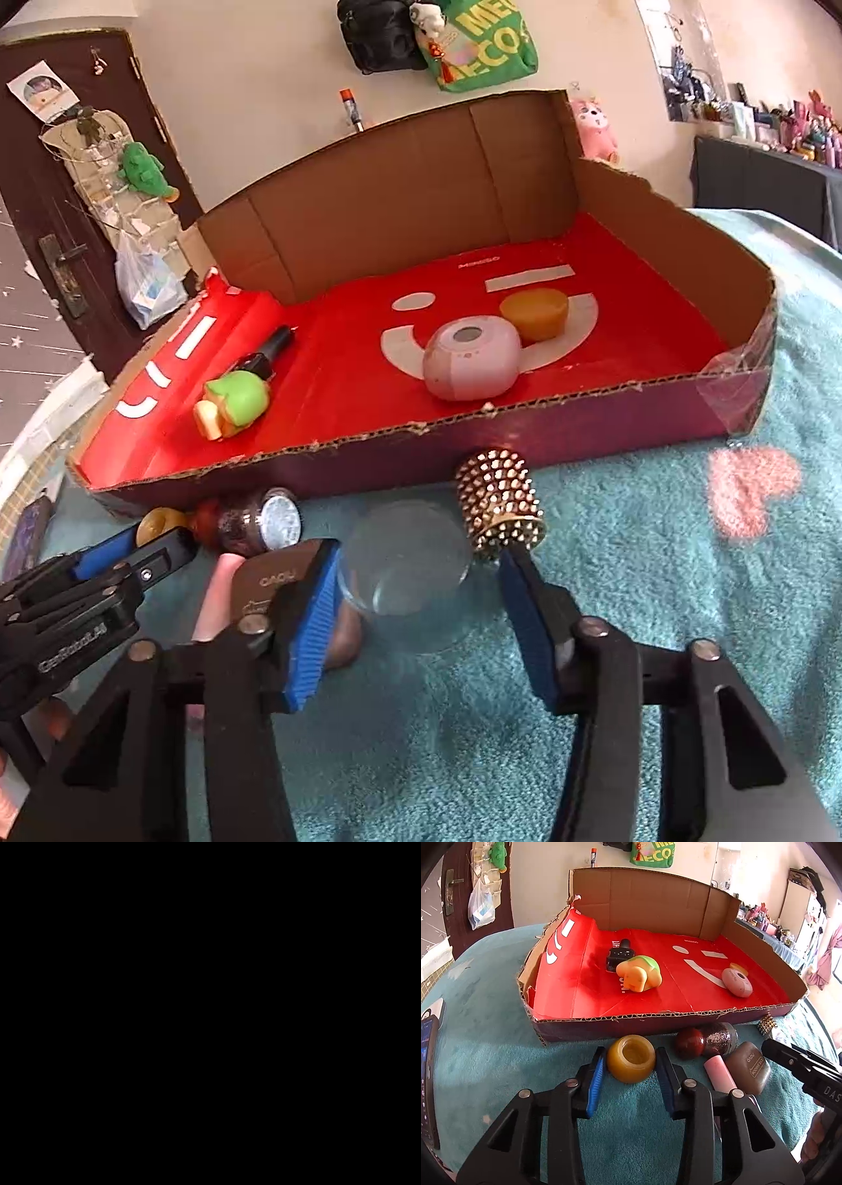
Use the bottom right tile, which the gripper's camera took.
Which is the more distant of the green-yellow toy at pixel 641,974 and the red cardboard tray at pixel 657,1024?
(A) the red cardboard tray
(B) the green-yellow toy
B

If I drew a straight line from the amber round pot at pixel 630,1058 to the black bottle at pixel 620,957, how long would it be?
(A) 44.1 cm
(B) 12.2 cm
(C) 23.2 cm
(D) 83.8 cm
B

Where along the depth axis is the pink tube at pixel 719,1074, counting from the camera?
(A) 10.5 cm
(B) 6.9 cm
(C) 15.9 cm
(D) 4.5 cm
A

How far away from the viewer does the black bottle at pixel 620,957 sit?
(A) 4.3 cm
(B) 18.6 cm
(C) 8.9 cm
B

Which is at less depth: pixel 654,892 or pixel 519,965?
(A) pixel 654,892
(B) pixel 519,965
B

